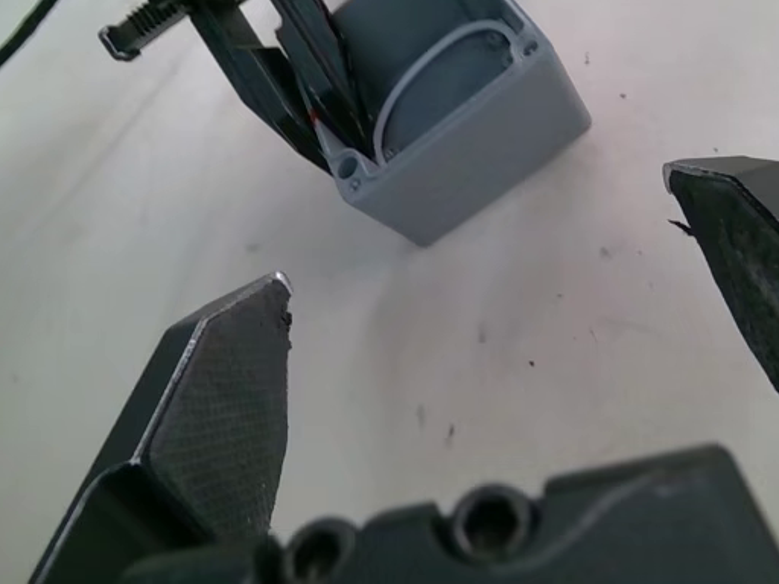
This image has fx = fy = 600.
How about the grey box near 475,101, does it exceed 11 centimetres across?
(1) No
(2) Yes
1
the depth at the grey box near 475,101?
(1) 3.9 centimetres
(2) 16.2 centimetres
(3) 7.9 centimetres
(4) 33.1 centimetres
2
